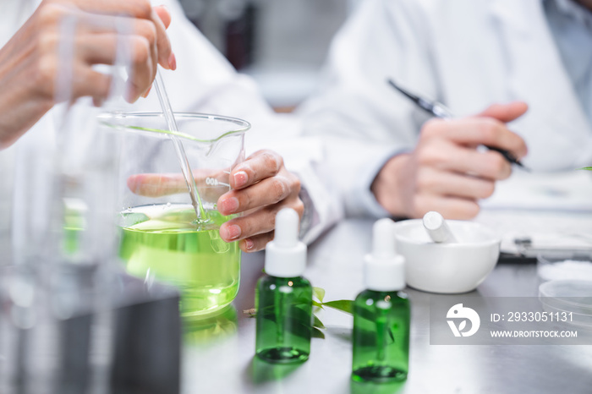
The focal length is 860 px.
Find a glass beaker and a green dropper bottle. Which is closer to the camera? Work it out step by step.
Glass beaker: pixel (171, 207), depth ≈ 52.0 cm
Green dropper bottle: pixel (382, 314), depth ≈ 44.7 cm
Depths: 44.7 < 52.0
Closer: green dropper bottle
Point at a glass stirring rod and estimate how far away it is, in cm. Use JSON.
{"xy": [186, 167], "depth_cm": 51.2}
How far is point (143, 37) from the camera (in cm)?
48.1
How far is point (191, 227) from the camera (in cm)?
50.8
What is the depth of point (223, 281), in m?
0.516
